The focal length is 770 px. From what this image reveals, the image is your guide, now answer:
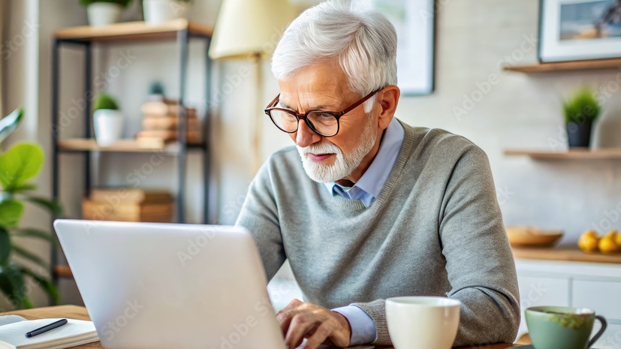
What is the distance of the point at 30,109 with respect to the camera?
393 cm

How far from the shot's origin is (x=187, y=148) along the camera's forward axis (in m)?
3.82

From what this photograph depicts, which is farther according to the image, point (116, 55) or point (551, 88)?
point (116, 55)

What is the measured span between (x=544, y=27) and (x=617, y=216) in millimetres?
868

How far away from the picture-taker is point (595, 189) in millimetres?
3354

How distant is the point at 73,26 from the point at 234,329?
3.45m

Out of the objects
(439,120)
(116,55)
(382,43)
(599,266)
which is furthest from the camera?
(116,55)

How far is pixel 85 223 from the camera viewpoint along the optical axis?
115 centimetres

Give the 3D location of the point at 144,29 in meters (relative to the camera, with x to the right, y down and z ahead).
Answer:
(-0.81, -0.71, 3.77)

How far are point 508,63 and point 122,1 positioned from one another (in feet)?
6.52

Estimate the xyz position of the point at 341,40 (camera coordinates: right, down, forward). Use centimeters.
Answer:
(6, -28, 160)

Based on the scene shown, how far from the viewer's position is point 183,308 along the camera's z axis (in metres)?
1.12

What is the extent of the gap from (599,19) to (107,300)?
8.93ft

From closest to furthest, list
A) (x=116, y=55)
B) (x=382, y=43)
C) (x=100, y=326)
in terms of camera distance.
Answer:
(x=100, y=326), (x=382, y=43), (x=116, y=55)

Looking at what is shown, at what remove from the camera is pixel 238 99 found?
399 cm

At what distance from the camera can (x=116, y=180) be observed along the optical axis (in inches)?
168

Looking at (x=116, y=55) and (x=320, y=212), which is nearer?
(x=320, y=212)

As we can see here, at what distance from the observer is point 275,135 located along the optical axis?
390 cm

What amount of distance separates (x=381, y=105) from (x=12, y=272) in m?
2.10

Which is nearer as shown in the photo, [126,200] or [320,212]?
[320,212]

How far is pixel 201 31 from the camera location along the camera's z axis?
12.5 feet

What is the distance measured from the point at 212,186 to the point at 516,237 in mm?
1639

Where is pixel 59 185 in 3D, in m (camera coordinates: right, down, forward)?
(-1.36, 0.06, 4.14)
